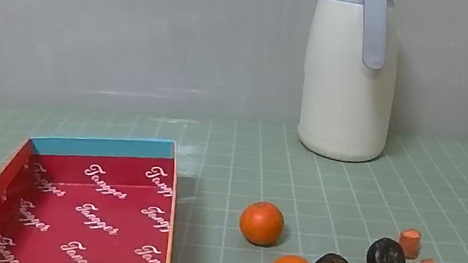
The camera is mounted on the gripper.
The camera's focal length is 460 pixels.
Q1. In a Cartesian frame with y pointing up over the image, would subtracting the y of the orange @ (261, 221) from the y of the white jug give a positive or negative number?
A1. positive

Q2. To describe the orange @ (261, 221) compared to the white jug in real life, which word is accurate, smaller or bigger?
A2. smaller

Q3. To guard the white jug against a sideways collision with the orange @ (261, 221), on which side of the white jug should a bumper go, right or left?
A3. left

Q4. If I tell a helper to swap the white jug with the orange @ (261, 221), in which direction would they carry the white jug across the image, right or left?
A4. left

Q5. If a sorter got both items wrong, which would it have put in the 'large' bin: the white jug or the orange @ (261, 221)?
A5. the orange

